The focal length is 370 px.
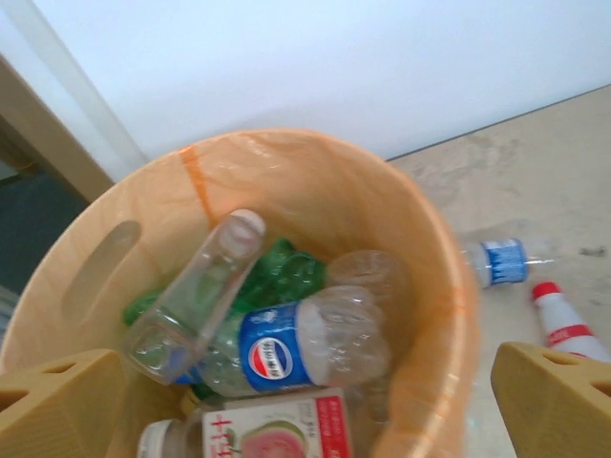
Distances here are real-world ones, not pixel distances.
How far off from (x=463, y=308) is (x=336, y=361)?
84 mm

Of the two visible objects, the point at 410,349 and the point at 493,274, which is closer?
the point at 410,349

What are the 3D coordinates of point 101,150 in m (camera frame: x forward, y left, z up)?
(0.512, 0.277, 0.106)

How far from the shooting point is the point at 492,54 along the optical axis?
0.547 metres

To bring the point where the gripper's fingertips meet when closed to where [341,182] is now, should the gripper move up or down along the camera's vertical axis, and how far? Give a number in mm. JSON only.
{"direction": "up", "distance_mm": 67}

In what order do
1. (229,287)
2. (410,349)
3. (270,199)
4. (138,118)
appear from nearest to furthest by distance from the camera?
(410,349)
(229,287)
(270,199)
(138,118)

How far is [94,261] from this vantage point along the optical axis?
0.280 meters

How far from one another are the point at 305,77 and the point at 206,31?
0.460 ft

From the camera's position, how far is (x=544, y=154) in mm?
589

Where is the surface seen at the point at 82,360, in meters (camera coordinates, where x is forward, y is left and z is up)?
(0.084, 0.050, -0.030)

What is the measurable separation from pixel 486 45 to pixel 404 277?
435 millimetres

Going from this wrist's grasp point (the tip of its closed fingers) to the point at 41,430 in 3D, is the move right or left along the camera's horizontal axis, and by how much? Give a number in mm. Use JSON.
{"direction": "left", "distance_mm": 48}

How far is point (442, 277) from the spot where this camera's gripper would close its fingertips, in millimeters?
126

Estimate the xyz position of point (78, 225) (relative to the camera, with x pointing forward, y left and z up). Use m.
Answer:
(0.263, 0.159, 0.001)

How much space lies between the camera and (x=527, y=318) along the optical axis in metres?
0.451

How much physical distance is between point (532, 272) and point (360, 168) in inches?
14.30

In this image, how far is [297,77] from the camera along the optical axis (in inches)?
19.72

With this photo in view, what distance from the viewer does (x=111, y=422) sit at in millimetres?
90

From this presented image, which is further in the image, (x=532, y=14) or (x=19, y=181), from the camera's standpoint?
(x=19, y=181)

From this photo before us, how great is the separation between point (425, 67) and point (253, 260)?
0.415 m

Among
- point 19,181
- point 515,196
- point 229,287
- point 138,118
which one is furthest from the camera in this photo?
point 19,181

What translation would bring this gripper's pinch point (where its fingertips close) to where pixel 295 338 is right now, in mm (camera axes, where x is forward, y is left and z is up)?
(131, 5, -33)

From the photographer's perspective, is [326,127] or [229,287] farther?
[326,127]

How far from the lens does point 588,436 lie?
0.063 metres

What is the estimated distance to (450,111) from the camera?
2.009 ft

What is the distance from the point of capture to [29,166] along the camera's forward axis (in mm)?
2058

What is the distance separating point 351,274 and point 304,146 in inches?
3.95
